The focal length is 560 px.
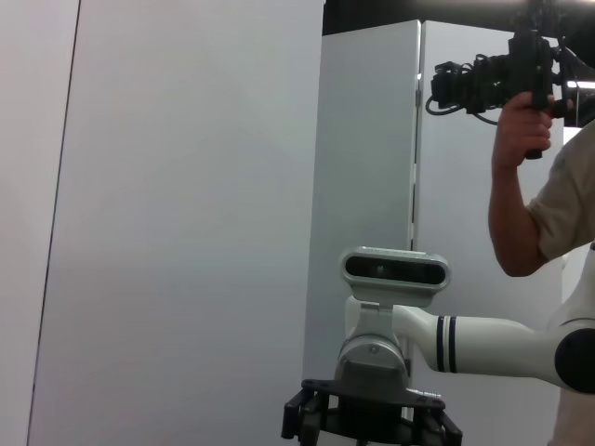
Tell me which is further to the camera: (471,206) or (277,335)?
(471,206)

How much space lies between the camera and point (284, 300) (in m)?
0.844

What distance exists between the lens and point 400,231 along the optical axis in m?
1.320

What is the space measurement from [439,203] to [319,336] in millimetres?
427

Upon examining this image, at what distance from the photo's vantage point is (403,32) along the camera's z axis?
136.9cm

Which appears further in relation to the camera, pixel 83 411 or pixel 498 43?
pixel 498 43

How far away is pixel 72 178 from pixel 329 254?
2.343ft

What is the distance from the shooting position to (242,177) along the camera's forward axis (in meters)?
0.839

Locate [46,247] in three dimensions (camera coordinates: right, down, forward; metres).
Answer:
(-0.327, 0.029, 0.762)

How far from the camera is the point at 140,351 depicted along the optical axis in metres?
0.803

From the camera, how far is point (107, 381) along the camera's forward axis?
792 mm

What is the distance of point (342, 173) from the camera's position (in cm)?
138.4

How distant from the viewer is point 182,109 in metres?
0.825

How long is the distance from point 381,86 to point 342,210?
1.029 ft

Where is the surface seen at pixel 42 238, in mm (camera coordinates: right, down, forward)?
(-327, 17, 752)

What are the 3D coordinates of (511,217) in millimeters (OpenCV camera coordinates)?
(323, -12, 836)

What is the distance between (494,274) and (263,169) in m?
0.713

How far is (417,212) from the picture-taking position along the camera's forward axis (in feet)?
4.325

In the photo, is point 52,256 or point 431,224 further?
point 431,224

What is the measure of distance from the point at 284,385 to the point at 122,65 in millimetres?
518

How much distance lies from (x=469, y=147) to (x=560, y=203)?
0.534 metres
